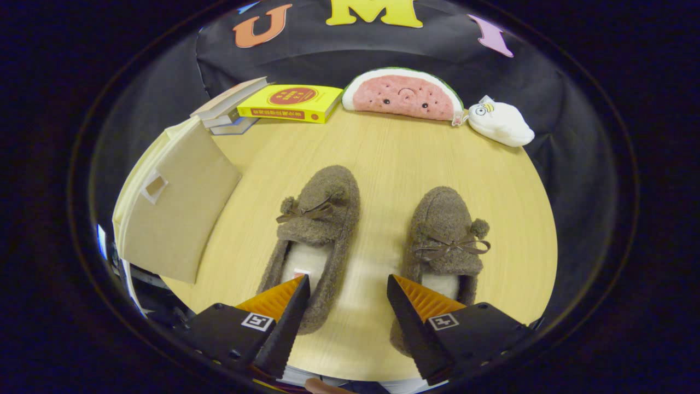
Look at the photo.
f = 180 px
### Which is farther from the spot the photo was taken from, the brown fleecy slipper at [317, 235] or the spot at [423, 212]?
The spot at [423, 212]

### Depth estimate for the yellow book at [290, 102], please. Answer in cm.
36.5 centimetres

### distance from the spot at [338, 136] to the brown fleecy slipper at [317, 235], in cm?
27.5 centimetres

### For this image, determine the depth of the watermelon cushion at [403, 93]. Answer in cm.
32.6 centimetres

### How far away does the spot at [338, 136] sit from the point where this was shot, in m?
0.352 metres

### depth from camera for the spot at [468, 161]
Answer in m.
0.308 metres

